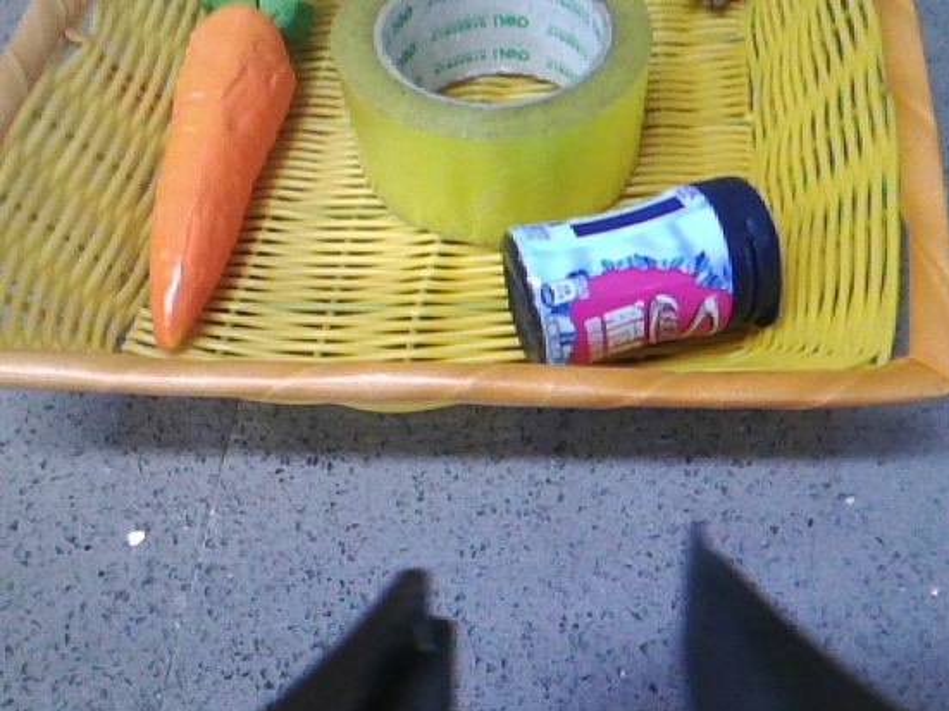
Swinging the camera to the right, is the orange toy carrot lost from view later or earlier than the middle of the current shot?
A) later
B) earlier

B

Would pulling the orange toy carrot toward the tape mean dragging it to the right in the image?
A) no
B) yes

B

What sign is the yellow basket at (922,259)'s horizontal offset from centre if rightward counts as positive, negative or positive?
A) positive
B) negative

A

